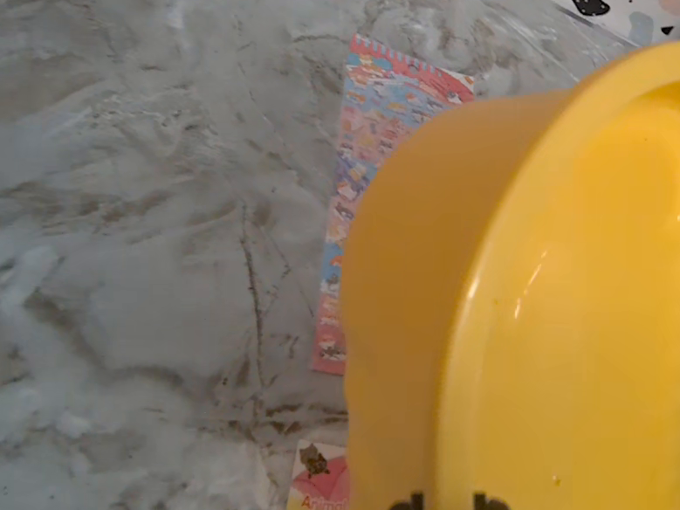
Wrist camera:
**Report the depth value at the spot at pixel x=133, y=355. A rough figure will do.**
Depth: 270 mm.

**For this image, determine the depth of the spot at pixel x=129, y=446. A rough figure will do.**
Somewhere near 257 mm.

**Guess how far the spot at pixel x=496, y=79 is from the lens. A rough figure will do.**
Somewhere near 419 mm.

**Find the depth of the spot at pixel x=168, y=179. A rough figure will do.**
306 mm from the camera.

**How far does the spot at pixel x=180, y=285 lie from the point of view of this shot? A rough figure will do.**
Roughly 287 mm.

